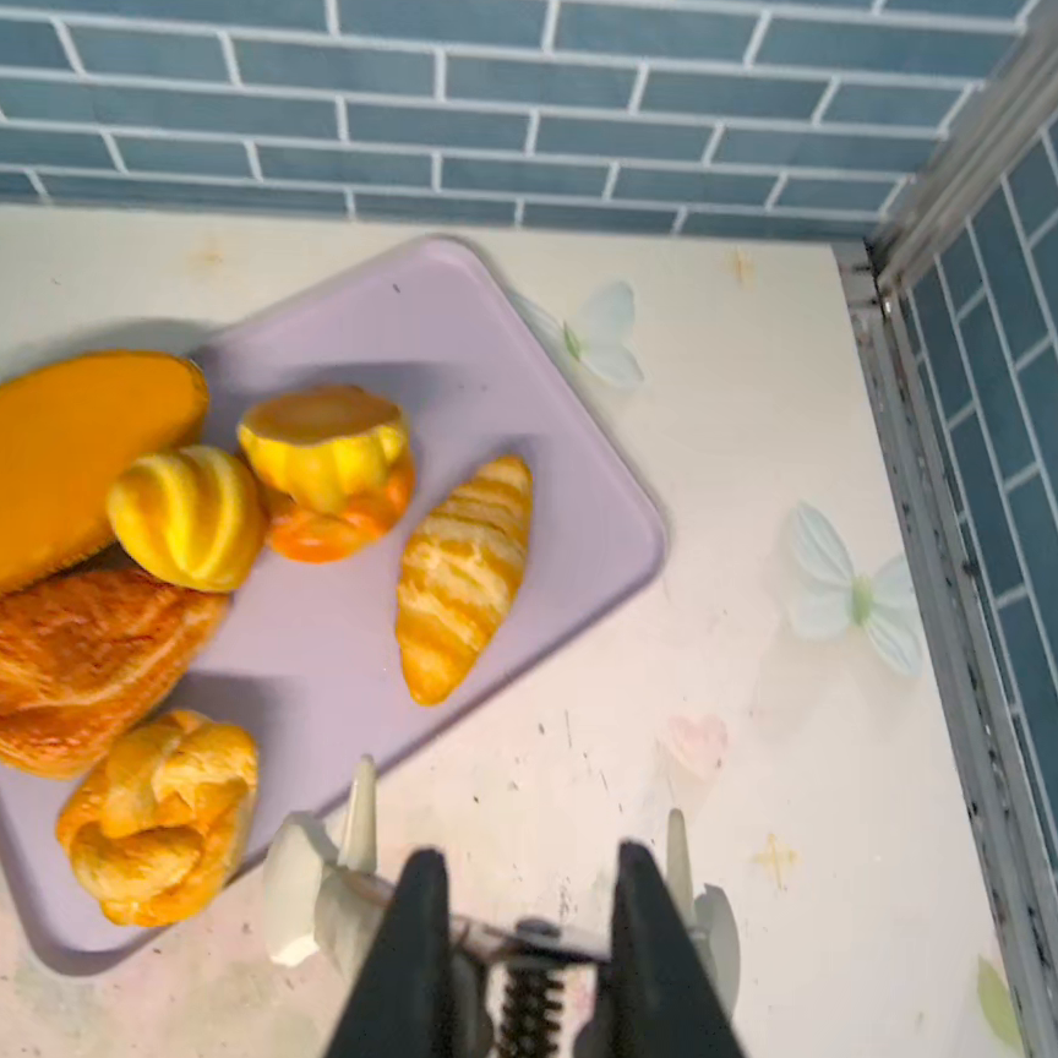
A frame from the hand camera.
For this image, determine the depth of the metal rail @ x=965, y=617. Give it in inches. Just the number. 21.6
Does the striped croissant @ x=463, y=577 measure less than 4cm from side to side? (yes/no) no
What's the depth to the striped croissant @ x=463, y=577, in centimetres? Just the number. 44.7
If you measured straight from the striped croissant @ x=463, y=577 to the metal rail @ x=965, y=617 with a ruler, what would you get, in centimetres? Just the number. 34.3
